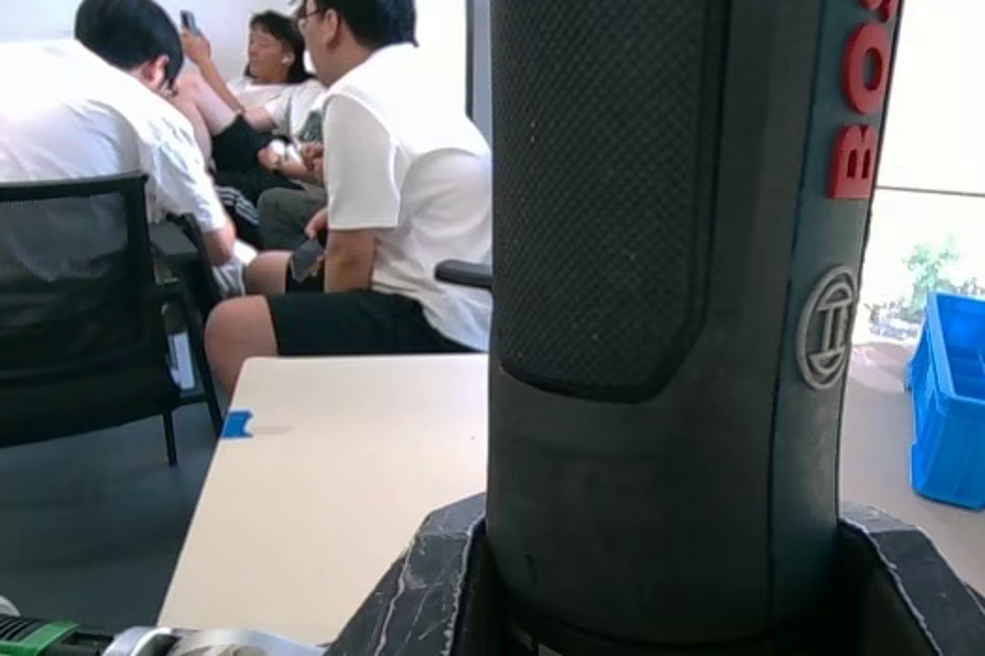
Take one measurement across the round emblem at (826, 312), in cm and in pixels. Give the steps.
True size ≈ 1.0 cm
Edges: (819, 389), (831, 270)
Size in pixels = sqrt((831 - 819)^2 + (389 - 270)^2) = 120 px
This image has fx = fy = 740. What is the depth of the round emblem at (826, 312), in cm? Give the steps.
Distance from the camera = focal length * true size / size in pixels = 740 * 1.0 / 120 = 6.2 cm
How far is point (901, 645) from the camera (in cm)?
6.5
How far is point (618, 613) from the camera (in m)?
0.070
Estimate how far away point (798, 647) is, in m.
0.075
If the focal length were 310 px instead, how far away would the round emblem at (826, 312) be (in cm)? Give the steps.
Distance from the camera = focal length * true size / size in pixels = 310 * 1.0 / 120 = 2.6 cm
